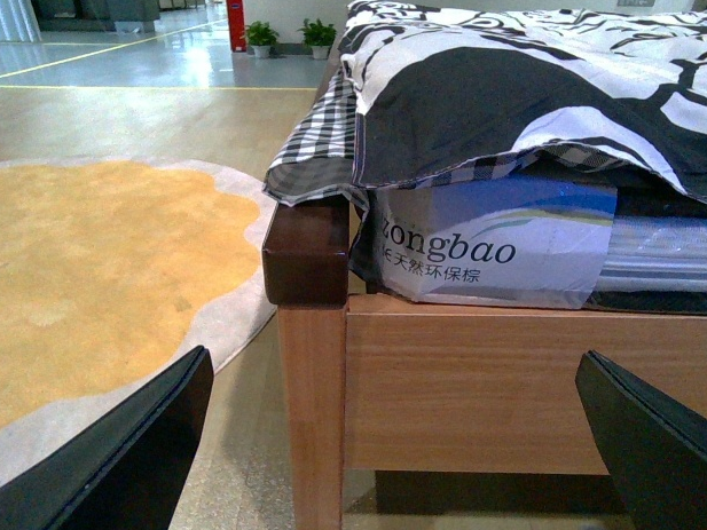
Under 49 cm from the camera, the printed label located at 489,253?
Yep.
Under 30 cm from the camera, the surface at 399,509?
Nope.
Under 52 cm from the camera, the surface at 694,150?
Yep.
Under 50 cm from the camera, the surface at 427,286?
Yep.
